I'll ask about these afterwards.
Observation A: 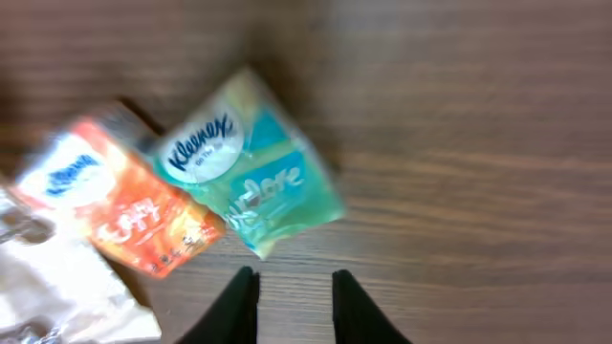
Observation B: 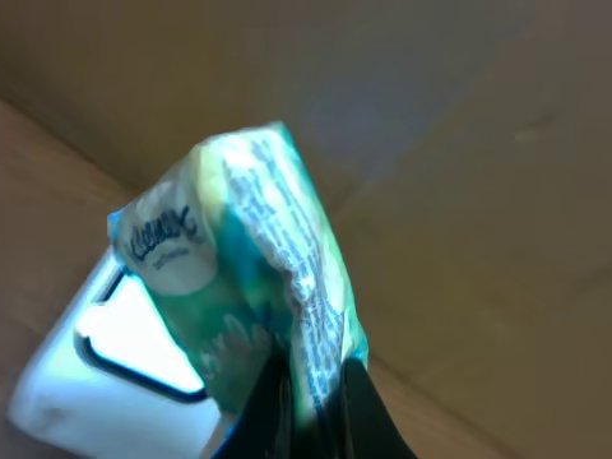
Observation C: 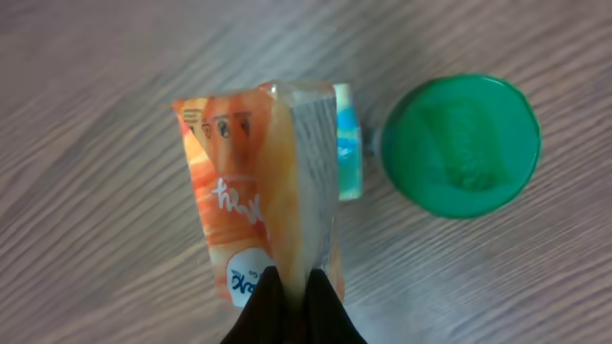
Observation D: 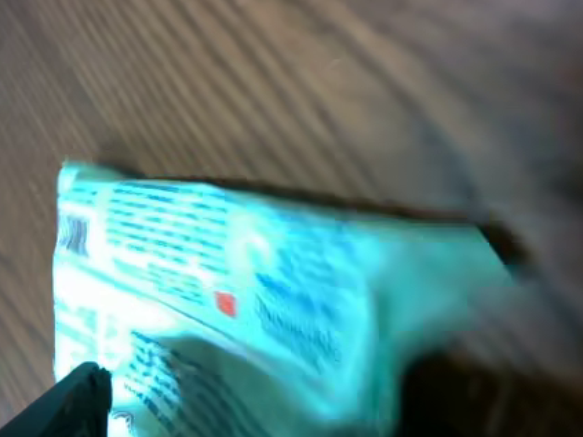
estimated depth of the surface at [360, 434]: 8.6 centimeters
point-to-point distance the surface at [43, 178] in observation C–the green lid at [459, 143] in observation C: 28.3 centimeters
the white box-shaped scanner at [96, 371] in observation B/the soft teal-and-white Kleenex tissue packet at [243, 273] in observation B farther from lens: the white box-shaped scanner
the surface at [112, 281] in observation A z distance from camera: 17.4 centimeters
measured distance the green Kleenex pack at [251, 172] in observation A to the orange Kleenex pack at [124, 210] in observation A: 6.2 centimeters
